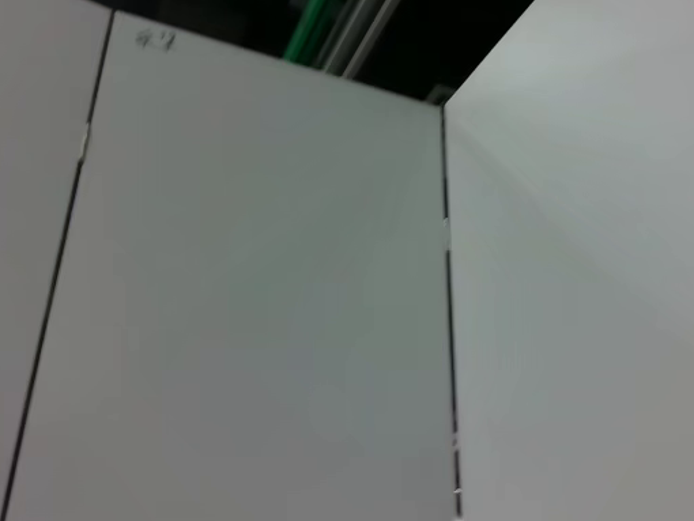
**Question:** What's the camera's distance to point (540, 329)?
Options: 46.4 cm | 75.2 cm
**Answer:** 75.2 cm

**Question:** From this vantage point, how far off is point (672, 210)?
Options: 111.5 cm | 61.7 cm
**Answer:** 61.7 cm

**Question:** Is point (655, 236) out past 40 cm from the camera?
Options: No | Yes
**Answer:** Yes

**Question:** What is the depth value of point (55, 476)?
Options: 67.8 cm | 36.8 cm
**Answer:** 67.8 cm

